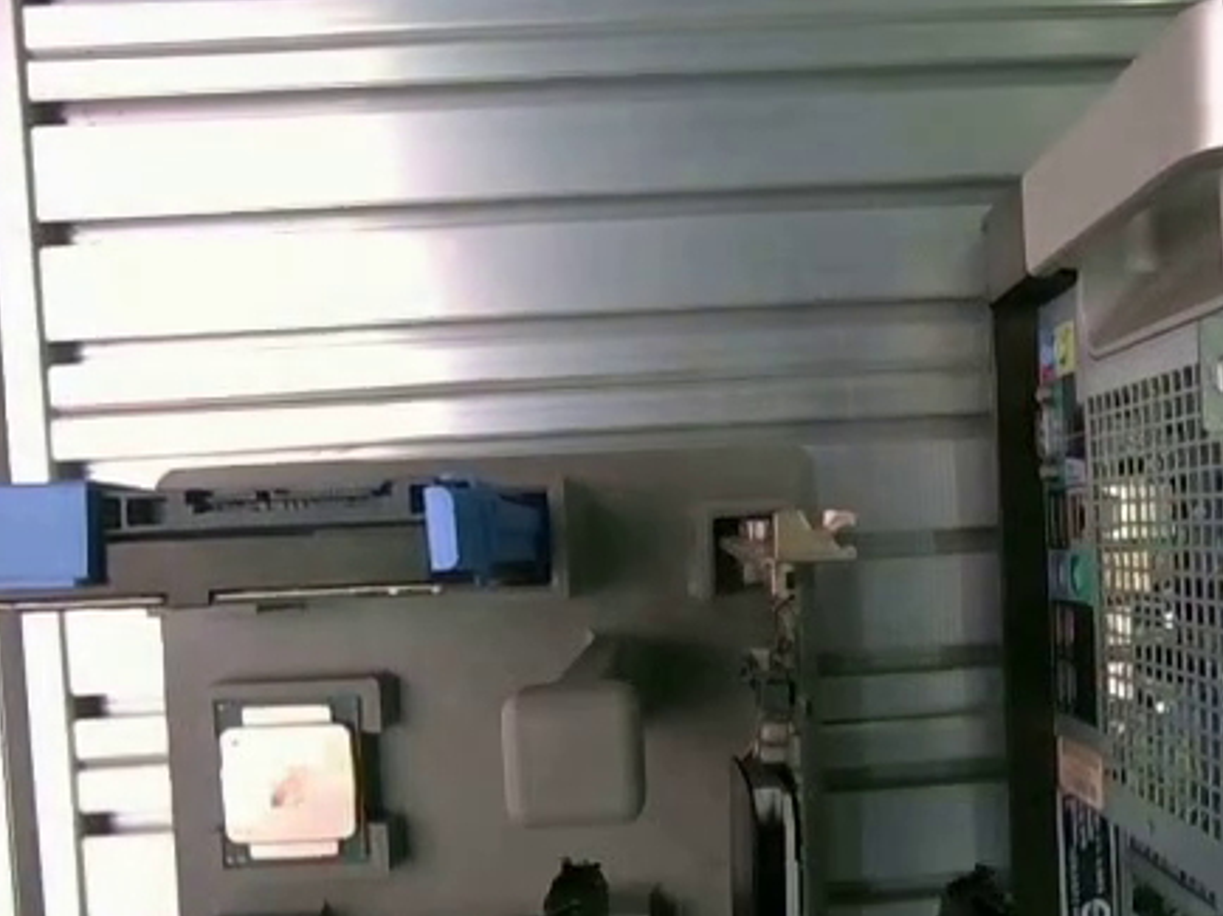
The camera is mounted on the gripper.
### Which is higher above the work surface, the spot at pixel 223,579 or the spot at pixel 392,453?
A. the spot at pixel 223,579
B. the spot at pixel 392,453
A

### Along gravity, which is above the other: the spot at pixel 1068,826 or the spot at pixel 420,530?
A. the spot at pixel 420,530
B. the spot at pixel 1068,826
A

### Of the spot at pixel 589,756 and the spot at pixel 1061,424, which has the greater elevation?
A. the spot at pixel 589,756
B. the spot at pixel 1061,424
A

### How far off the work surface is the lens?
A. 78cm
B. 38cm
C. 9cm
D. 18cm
B

